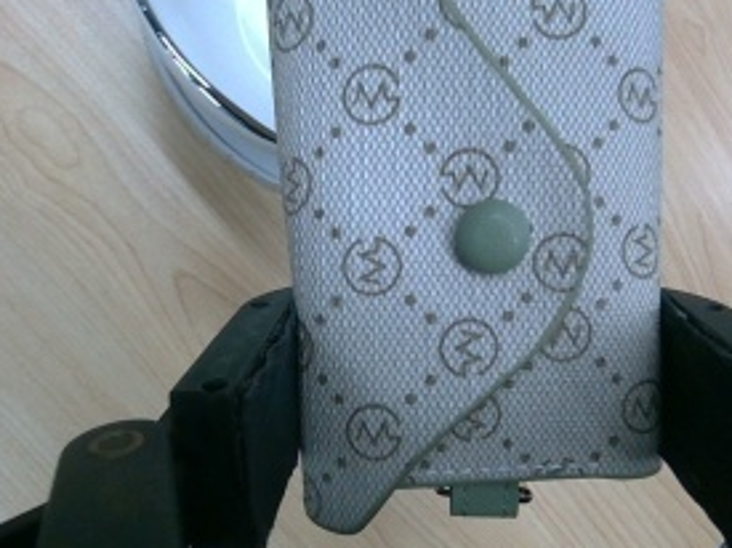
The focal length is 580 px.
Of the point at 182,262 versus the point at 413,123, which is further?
the point at 182,262

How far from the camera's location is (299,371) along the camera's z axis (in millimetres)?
87

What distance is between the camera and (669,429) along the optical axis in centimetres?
8.2

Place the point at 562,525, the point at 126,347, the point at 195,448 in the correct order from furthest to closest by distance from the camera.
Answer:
the point at 562,525 > the point at 126,347 > the point at 195,448

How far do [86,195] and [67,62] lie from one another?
0.048 metres

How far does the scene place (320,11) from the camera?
7.9 cm

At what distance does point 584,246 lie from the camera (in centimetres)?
7.9

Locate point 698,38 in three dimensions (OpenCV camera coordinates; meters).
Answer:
(0.178, -0.126, 0.294)

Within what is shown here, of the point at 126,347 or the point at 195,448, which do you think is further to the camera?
the point at 126,347

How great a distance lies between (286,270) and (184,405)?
0.582ft

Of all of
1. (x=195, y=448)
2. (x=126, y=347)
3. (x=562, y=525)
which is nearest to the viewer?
(x=195, y=448)

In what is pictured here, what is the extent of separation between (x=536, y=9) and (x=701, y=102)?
275mm

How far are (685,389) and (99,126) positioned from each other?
21.8cm

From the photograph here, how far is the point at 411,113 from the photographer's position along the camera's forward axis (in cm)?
7.9

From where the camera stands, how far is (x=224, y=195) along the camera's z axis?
23.7cm

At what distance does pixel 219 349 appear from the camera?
7.7 centimetres

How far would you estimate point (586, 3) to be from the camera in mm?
76

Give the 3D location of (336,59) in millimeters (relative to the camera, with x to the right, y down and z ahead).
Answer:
(-4, -29, 79)

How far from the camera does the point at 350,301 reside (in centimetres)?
8.3

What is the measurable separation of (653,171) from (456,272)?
3.2cm

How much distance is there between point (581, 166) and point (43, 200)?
20.5 cm

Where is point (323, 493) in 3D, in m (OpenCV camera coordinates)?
(-0.006, 0.033, 0.086)

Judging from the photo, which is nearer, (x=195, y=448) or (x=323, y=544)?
(x=195, y=448)
